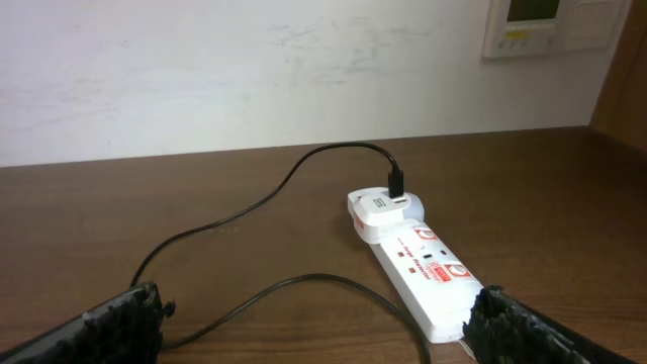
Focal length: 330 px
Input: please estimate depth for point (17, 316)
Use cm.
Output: Estimated at 30.9 centimetres.
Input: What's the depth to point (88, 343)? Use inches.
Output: That's 2.6 inches.
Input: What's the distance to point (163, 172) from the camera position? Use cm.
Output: Around 55.8 centimetres.
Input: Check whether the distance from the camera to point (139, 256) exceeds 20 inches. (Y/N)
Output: N
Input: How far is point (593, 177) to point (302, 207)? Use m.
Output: It's about 0.428 metres.
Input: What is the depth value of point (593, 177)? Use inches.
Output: That's 18.8 inches.
